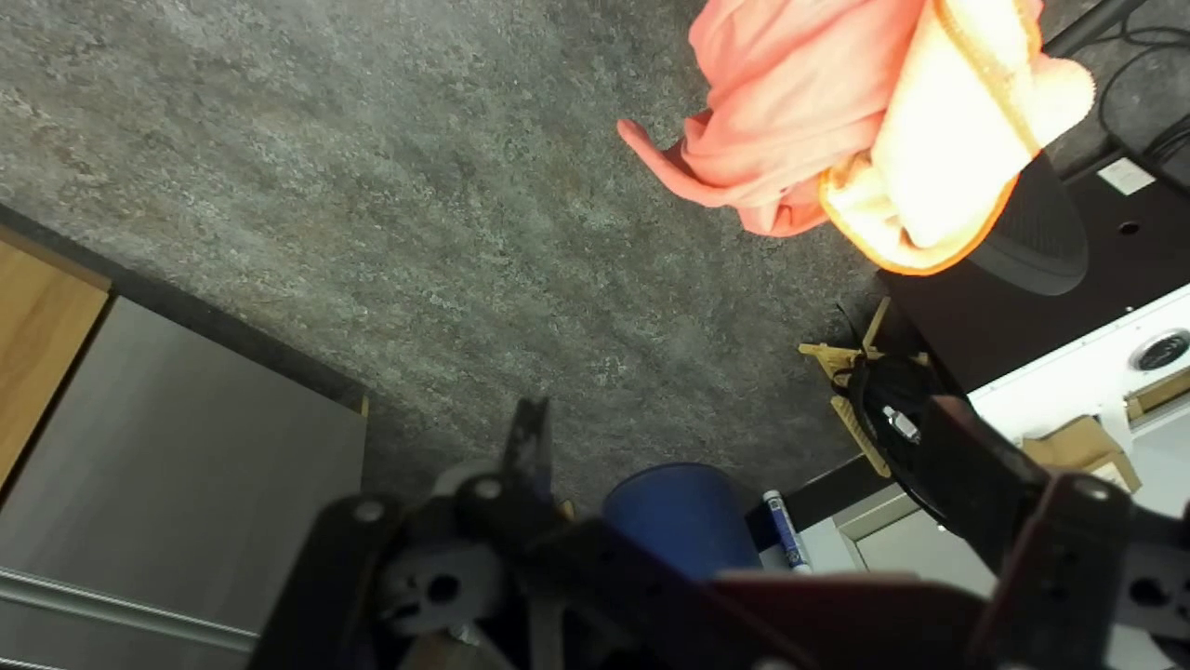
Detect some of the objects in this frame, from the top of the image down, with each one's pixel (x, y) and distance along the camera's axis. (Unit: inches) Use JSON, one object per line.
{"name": "orange cloth", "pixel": [914, 121], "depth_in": 12.2}
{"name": "wooden stand", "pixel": [837, 363], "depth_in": 80.5}
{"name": "cardboard box", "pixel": [1082, 444], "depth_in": 62.2}
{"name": "grey cabinet", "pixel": [174, 470], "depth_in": 51.5}
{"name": "blue cylindrical container", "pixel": [689, 516], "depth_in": 90.2}
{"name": "grey cabinet", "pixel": [915, 542], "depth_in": 86.8}
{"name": "blue and white marker", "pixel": [795, 554], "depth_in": 95.9}

